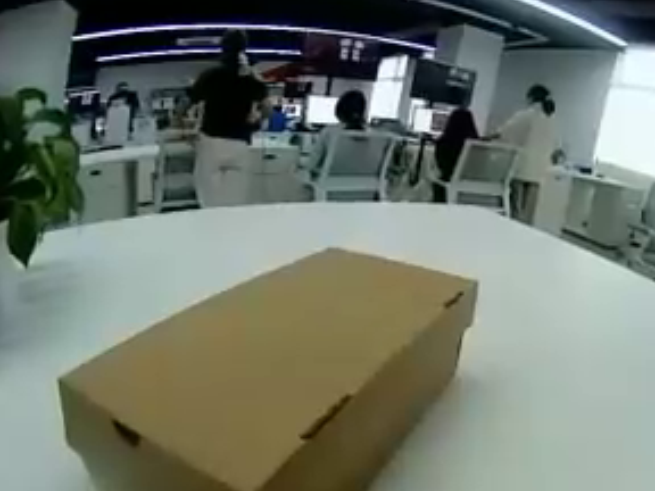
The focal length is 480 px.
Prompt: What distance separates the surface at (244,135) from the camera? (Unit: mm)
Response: 2824mm.

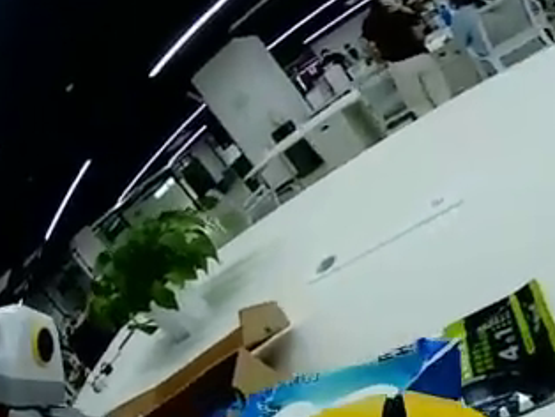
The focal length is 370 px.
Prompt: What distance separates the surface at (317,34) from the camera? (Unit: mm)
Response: 5647mm.

